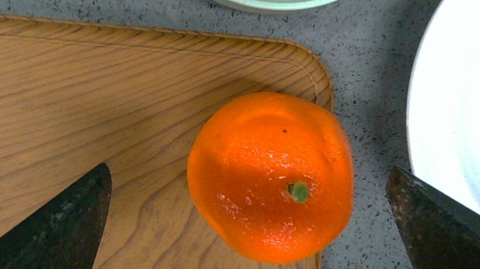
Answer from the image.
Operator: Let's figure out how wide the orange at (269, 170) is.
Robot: About 6.7 cm across.
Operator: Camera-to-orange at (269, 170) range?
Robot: That's 12.5 cm.
